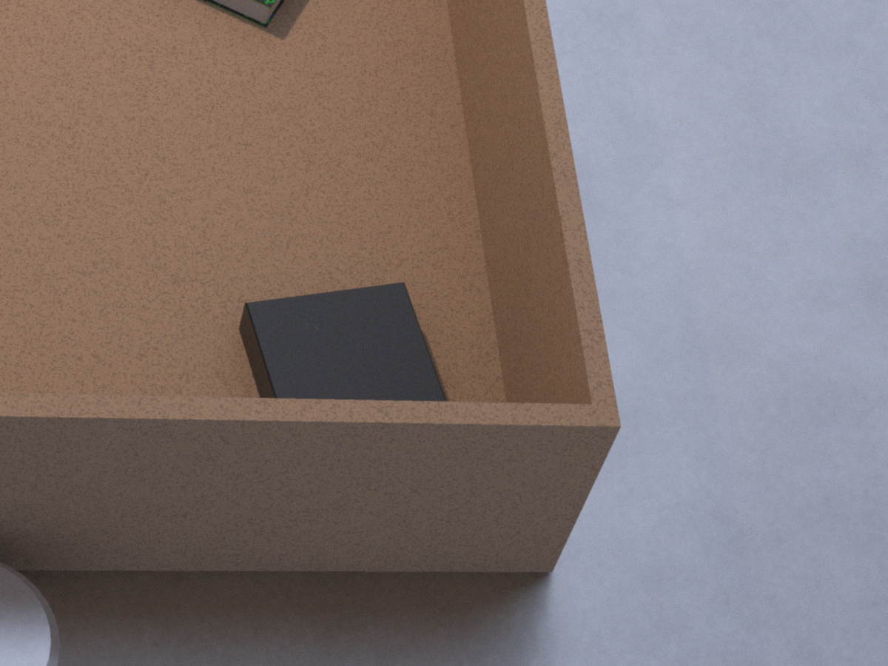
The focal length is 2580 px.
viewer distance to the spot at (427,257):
1.24 m
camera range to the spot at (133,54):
1.27 m
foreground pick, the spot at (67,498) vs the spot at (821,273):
The spot at (67,498)
